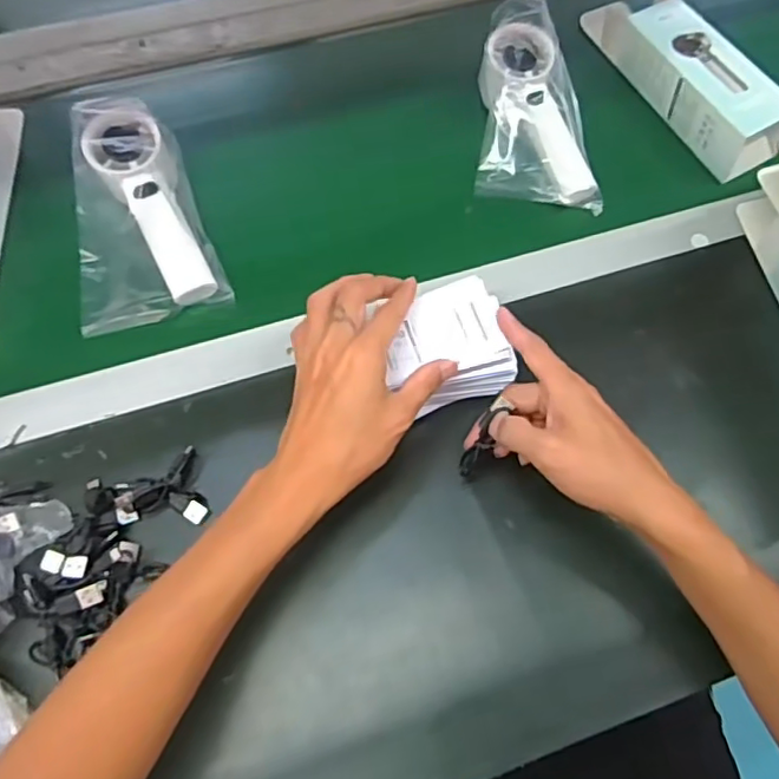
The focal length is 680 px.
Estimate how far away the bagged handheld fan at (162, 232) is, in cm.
53.0
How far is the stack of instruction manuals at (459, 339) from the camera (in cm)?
49.0
